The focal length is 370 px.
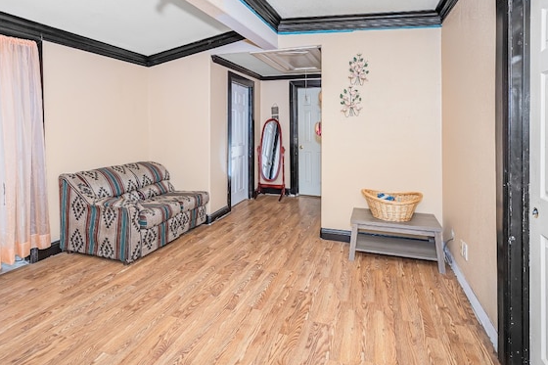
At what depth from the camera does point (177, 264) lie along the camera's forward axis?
11.2 ft

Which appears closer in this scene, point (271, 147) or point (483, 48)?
point (483, 48)

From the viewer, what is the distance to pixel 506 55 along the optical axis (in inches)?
71.7

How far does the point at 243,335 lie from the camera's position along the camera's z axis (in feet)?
7.30

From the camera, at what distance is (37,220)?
3.41 metres

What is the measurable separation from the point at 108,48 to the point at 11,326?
10.0ft

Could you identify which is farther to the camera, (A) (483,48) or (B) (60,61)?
(B) (60,61)

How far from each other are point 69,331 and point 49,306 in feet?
1.48

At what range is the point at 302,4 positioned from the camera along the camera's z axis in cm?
348

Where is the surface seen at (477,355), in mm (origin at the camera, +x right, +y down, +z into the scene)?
(1090, 932, 2019)

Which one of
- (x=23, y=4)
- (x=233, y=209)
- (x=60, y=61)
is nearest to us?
(x=23, y=4)

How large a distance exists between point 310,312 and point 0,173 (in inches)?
110

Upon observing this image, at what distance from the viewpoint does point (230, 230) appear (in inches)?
182

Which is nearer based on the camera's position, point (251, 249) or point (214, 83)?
point (251, 249)

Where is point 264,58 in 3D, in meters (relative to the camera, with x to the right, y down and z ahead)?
(-0.13, -1.66, 4.94)

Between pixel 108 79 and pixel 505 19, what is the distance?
3895mm

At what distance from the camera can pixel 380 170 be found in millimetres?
3935

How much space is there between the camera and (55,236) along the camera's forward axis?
3.67 meters

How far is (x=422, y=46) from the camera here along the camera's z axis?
372 centimetres

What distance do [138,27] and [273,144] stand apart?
3600 millimetres

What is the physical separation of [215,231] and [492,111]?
3.29 meters

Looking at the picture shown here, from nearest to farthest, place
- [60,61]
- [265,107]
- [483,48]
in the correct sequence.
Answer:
[483,48], [60,61], [265,107]

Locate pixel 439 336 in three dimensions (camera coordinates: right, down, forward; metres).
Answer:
(0.98, 0.91, 2.22)
